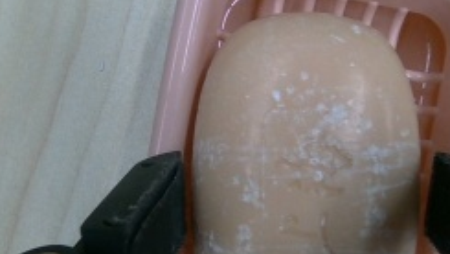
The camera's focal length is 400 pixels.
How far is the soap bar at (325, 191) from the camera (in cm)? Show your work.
Actual span ≈ 4.6 cm
Opposite edges: (193, 191), (417, 191)
Span in pixels = 417 - 193 = 224 px
Depth = focal length · actual span / span in pixels = 400 · 4.6 / 224 = 8.2 cm
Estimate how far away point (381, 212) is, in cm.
8.0
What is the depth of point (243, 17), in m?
0.123
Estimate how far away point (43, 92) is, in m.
0.131
